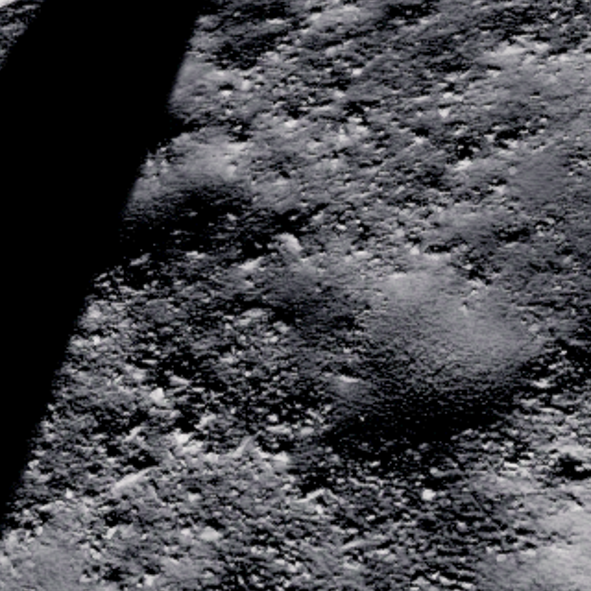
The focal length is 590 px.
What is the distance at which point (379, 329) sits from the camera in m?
3.03

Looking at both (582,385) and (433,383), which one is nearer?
(582,385)

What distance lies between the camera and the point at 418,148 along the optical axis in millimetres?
3487

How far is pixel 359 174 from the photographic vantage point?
3576 millimetres

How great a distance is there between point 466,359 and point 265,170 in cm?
187

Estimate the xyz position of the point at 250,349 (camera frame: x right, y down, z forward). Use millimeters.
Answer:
(-218, 302, 3256)

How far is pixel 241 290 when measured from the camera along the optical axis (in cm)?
349

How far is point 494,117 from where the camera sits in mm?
3367

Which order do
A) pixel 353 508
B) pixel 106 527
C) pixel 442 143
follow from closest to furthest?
1. pixel 353 508
2. pixel 106 527
3. pixel 442 143

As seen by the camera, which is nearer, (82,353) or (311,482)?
(311,482)

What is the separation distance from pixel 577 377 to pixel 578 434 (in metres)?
0.26

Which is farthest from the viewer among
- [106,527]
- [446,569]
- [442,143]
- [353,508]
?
[442,143]

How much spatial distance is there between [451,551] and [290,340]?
4.46 ft

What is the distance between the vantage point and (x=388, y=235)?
3282mm

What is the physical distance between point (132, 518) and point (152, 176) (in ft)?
7.36

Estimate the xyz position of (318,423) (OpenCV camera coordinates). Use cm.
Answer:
(13, 64, 291)

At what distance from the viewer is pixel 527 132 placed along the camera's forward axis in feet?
10.6

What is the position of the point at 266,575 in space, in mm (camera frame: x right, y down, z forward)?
(-119, 1265, 2635)

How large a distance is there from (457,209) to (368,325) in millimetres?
812

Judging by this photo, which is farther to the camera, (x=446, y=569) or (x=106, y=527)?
(x=106, y=527)

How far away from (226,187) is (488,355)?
2.08m

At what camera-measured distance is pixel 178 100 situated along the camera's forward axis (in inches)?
180

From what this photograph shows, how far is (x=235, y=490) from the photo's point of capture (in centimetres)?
290
